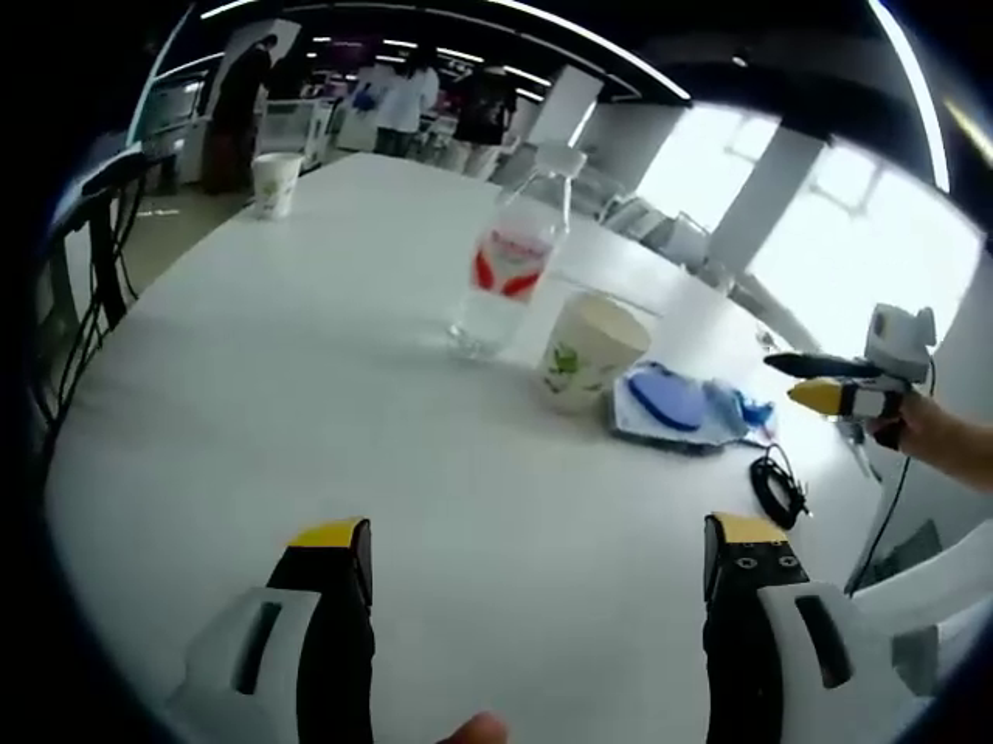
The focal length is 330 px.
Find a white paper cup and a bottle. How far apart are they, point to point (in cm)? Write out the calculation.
White paper cup: at (598, 340), depth ≈ 21.4 cm
Bottle: at (515, 247), depth ≈ 19.9 cm
Offset across the image ≈ 8.0 cm
Depth offset = 21.4 − 19.9 = 1.5 cm
Total distance = √(offset across the image² + depth offset²) = √(8.0² + 1.5²) = 8.1 cm
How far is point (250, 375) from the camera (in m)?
0.159
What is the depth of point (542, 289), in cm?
41.7
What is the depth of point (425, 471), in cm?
17.8
